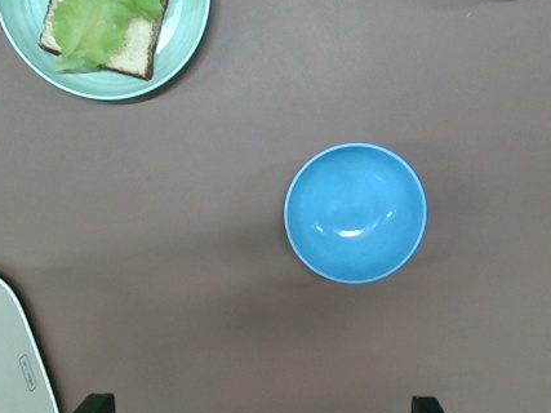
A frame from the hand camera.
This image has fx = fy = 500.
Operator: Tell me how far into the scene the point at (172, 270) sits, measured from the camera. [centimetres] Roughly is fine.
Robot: It's 53 cm away.
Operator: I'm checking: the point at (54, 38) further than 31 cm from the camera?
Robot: Yes
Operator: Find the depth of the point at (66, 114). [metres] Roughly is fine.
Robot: The depth is 0.51 m.
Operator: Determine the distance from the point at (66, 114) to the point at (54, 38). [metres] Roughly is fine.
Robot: Approximately 0.08 m.
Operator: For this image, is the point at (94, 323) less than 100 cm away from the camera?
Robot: Yes
